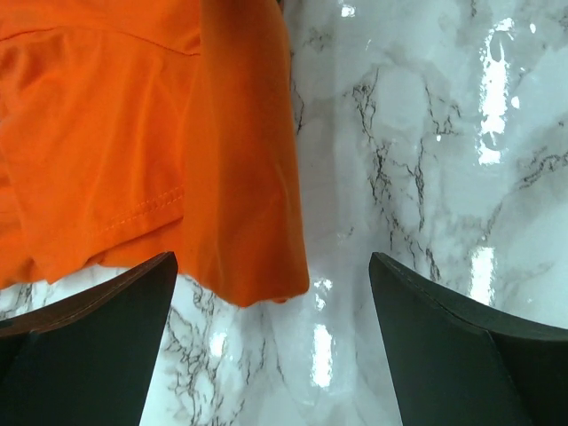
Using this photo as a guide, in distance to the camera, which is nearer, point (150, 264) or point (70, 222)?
point (150, 264)

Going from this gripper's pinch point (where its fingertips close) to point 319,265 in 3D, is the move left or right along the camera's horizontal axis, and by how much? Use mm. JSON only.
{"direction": "right", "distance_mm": 25}

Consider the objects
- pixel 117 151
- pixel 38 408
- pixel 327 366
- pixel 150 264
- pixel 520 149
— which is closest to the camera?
pixel 38 408

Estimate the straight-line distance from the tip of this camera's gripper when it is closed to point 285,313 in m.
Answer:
0.064

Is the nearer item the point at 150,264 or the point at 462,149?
the point at 150,264

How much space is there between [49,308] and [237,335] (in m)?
0.135

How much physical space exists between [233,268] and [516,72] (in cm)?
16.7

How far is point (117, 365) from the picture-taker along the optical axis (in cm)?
10.0

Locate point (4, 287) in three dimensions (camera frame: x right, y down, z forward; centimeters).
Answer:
(-21.3, 5.4, 26.0)

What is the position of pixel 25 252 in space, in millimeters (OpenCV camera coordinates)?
(-187, 25, 246)

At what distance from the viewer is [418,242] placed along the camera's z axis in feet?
0.595

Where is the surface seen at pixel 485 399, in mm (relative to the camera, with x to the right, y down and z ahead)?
(37, 34, 65)

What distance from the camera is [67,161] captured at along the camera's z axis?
0.235 meters

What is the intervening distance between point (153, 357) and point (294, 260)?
64 millimetres

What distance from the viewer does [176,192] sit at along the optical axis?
0.215 m

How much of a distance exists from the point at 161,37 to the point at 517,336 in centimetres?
23.6

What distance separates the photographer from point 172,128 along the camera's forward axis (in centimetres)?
21.4

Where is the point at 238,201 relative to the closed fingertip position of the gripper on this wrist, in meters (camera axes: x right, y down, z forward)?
(-0.013, -0.025, -0.012)

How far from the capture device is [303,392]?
0.645ft

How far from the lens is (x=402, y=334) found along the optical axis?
11.1cm

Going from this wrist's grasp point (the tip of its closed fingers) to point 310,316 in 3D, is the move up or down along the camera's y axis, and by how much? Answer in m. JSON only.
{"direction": "down", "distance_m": 0.037}

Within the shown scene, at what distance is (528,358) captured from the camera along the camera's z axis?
5.2cm

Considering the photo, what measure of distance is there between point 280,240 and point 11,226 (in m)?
0.225

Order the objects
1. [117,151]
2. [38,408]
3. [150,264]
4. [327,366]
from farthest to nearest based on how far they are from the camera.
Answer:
[117,151]
[327,366]
[150,264]
[38,408]

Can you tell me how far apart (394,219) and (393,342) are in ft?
0.265

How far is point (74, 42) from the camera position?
0.779ft

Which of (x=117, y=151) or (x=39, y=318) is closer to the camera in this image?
(x=39, y=318)
